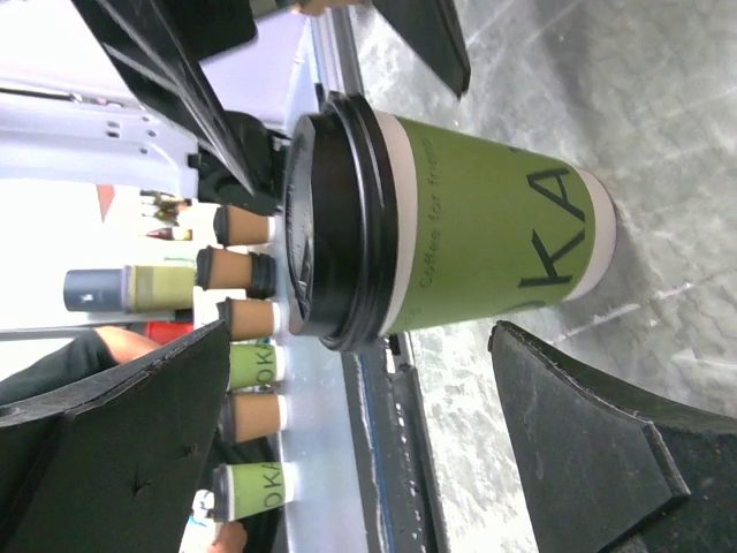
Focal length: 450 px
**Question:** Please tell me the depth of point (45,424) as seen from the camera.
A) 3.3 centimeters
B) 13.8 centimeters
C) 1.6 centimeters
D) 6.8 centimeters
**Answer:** D)

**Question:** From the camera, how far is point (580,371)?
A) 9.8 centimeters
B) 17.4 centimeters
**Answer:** A)

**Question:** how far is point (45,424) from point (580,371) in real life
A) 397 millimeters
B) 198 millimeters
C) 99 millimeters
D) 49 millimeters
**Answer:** C)

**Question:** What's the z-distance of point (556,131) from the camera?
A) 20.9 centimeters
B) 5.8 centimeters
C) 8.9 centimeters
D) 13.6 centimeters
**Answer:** A)

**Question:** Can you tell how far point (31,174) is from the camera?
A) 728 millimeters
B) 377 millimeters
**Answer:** B)

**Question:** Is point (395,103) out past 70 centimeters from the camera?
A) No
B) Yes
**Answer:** A)

